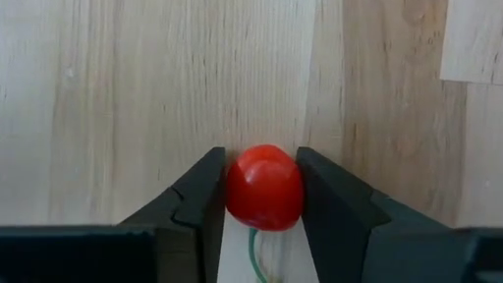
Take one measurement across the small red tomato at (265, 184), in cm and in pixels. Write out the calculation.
Physical size ≈ 2.4 cm
Endpoints: (265, 144), (265, 230)
Apparent size = 230 - 144 = 86 px
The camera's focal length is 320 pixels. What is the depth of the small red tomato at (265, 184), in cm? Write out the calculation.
Distance from the camera = focal length · physical size / apparent size = 320 · 2.4 / 86 = 8.9 cm
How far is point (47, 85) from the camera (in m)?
0.104
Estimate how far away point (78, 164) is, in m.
0.106
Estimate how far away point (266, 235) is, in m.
0.104
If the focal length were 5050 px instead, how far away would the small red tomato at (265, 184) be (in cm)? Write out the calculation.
Distance from the camera = focal length · physical size / apparent size = 5050 · 2.4 / 86 = 140.9 cm
